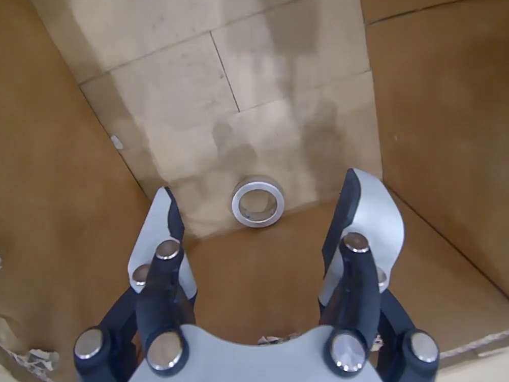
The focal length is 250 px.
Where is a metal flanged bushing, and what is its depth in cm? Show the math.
Position in the image: (272, 209)
Edges: (231, 202), (284, 202)
Span in pixels = 284 - 231 = 53 px
Physical span ≈ 5.0 cm
Depth = focal length * physical span / span in pixels = 250 * 5.0 / 53 = 23.6 cm
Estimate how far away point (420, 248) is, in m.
0.172
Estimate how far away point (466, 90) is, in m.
0.109
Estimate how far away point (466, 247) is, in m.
0.147
